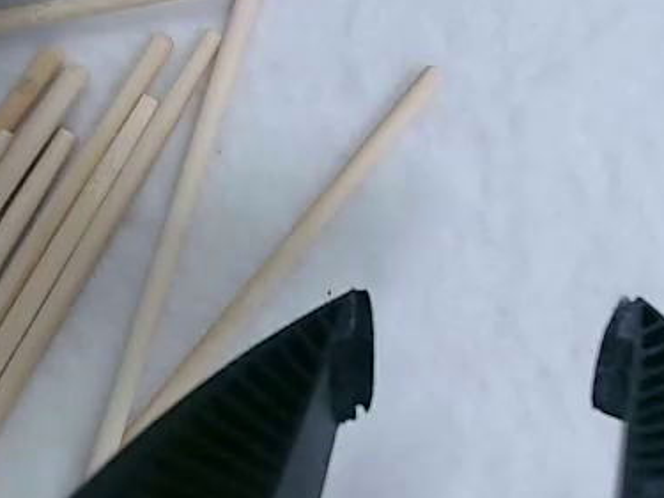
The z-distance from the camera to the spot at pixel (339, 497) is 19.9 cm.
The actual distance between the spot at pixel (571, 309) and the spot at pixel (215, 62) is close to 11.1 cm.
In the real scene, the spot at pixel (392, 474) and the spot at pixel (578, 186) are separated by 8.6 cm, point to point.
